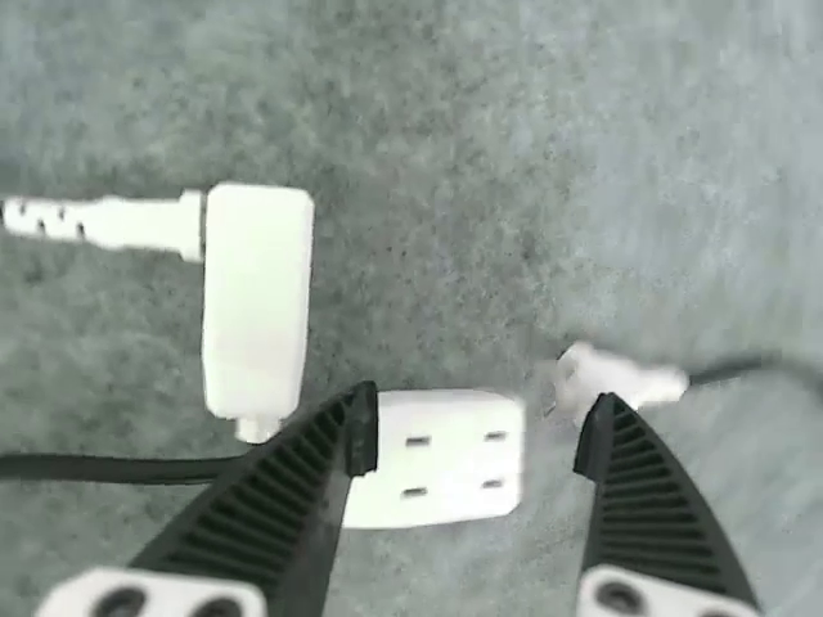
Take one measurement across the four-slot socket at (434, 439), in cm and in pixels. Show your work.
Actual size: about 3.6 cm
Endpoints: (434, 390), (434, 523)
Apparent size = 523 - 390 = 133 px
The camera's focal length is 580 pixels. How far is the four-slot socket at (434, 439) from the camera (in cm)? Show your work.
Depth = focal length * actual size / apparent size = 580 * 3.6 / 133 = 15.7 cm
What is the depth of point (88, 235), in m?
0.137
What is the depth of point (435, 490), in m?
0.157
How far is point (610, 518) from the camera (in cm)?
9.0
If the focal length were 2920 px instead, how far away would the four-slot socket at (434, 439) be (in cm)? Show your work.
Depth = focal length * actual size / apparent size = 2920 * 3.6 / 133 = 79.0 cm
